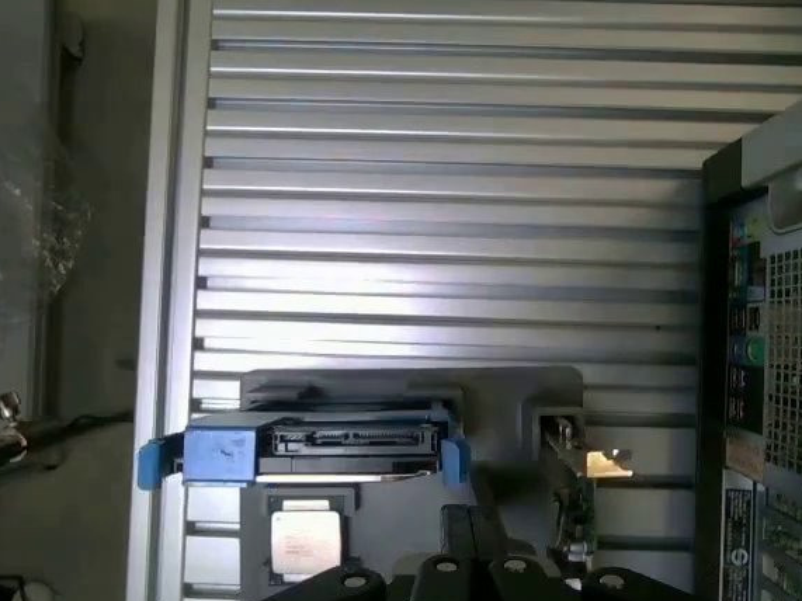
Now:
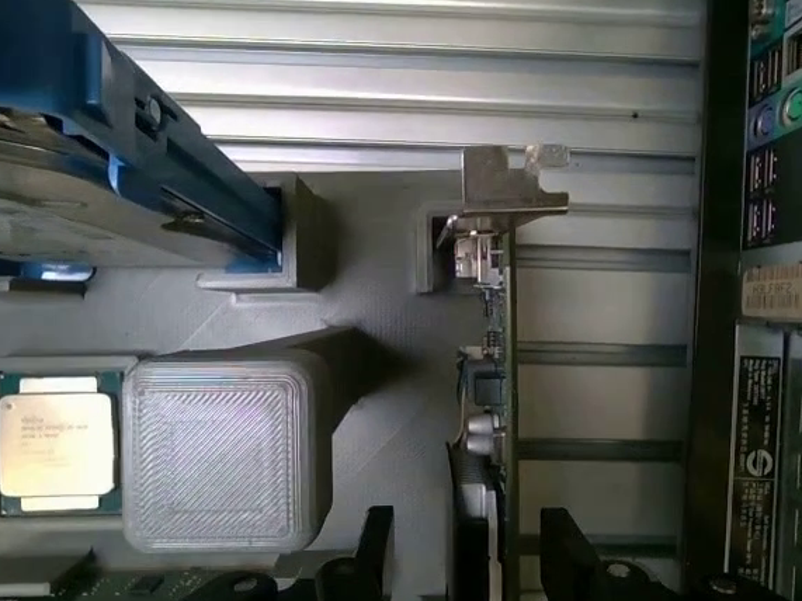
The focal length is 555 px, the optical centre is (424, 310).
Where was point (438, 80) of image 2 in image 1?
[532, 306]
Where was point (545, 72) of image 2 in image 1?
[600, 300]
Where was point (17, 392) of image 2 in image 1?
[281, 509]
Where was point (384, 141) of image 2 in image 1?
[498, 345]
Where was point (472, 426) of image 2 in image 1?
[572, 547]
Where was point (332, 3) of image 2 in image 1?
[464, 257]
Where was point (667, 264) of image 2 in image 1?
[681, 422]
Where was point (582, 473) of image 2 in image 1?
[626, 558]
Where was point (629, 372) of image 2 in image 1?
[657, 492]
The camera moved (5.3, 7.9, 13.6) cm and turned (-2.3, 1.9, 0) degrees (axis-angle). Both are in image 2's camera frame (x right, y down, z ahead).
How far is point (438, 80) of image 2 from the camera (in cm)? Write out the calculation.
Match in image 1: (532, 306)
Lens distortion: small
With the camera's turn undone = (532, 306) rotated by (2.3, -1.9, 0) degrees = (513, 284)
Disparity in y = 284 - 80 = 204 px
Pixels from centre = 284 - 310 = -26 px
Depth = (focal length * move down - pixels from centre * move ahead) / disparity = (555 * 7.9 - (-26) * 13.6) / 204 = (4384.5 - (-353.6)) / 204 = 4738.1 / 204 = 23.2 cm
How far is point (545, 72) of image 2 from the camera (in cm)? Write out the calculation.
Match in image 1: (600, 300)
Lens distortion: small
With the camera's turn undone = (600, 300) rotated by (2.3, -1.9, 0) degrees = (580, 278)
Disparity in y = 278 - 72 = 206 px
Pixels from centre = 278 - 310 = -32 px
Depth = (focal length * move down - pixels from centre * move ahead) / disparity = (555 * 7.9 - (-32) * 13.6) / 206 = (4384.5 - (-435.2)) / 206 = 4819.7 / 206 = 23.4 cm
